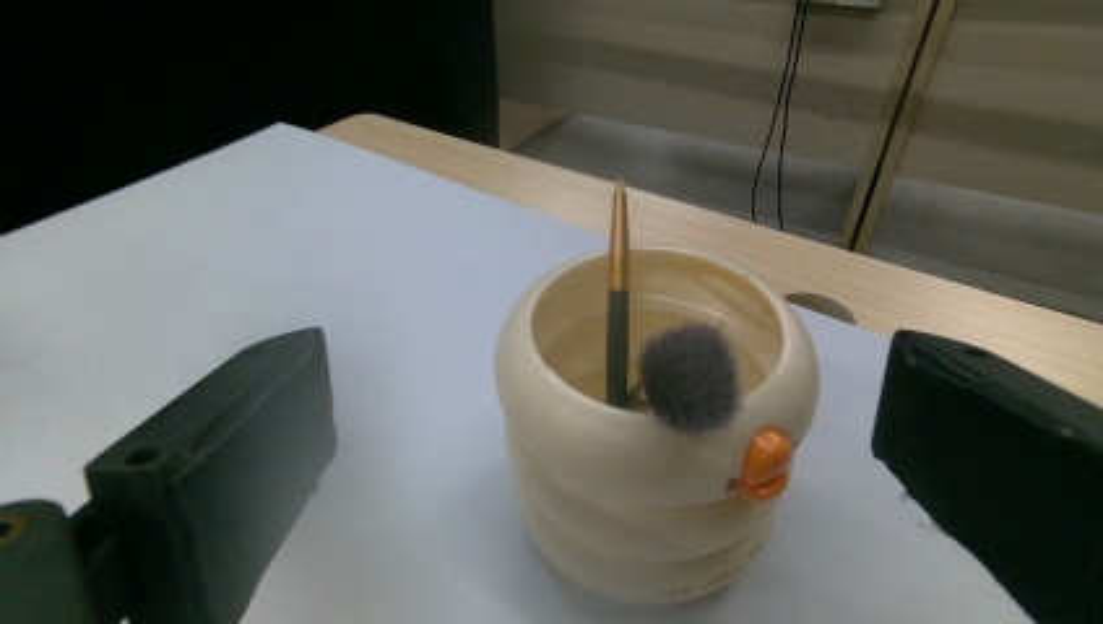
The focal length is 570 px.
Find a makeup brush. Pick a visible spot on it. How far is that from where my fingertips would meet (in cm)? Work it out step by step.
Where the fingertips would meet: pixel (595, 343), depth: about 11.2 cm
Makeup brush: pixel (688, 388), depth: about 12.8 cm
Forward = object depth - fingertip depth = 12.8 - 11.2 = 1.6 cm
Right of the fingertips: about 2.2 cm
Down from the fingertips: about 1.1 cm
Distance = sqrt(forward^2 + right^2 + down^2) = sqrt(1.6^2 + 2.2^2 + 1.1^2) = 2.9 cm
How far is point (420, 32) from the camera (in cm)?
116.0
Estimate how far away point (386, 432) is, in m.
0.275
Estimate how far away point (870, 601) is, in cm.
20.4
